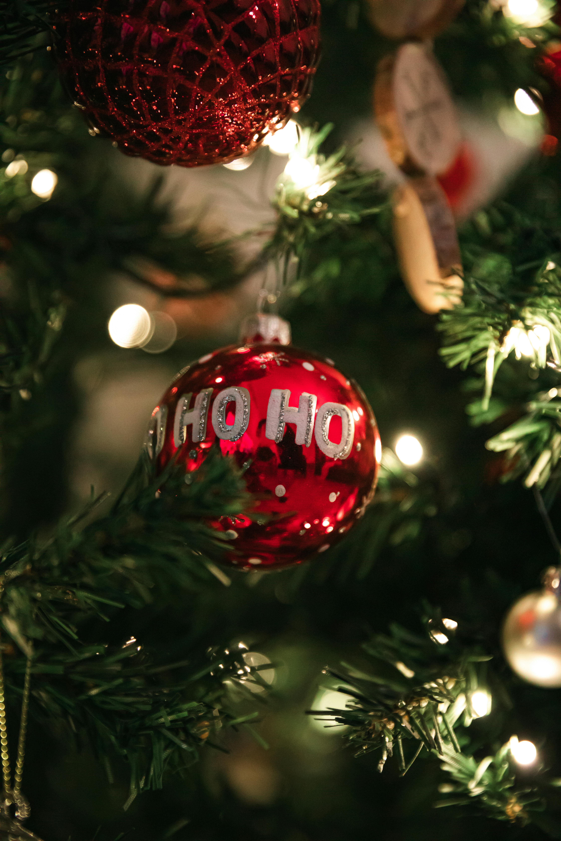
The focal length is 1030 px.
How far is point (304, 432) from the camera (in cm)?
33.9
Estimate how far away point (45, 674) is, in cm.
34.3
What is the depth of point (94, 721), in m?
0.336
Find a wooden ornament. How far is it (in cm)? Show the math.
Position in the image: (426, 245)
Edge pixels: (415, 179), (438, 310)
Size in pixels = sqrt((438 - 415)^2 + (310 - 179)^2) = 133 px
True size ≈ 5.3 cm
Depth = focal length * true size / size in pixels = 1030 * 5.3 / 133 = 41.0 cm
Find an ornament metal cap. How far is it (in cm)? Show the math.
Position in the image: (265, 329)
Edge pixels: (240, 328), (290, 330)
Size in pixels = sqrt((290 - 240)^2 + (330 - 328)^2) = 50 px
True size ≈ 1.9 cm
Depth = focal length * true size / size in pixels = 1030 * 1.9 / 50 = 39.1 cm
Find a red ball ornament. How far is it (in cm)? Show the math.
Position in the image: (276, 445)
Edge pixels: (200, 359), (346, 531)
Size in pixels = sqrt((346 - 200)^2 + (531 - 359)^2) = 226 px
True size ≈ 7.5 cm
Depth = focal length * true size / size in pixels = 1030 * 7.5 / 226 = 34.2 cm
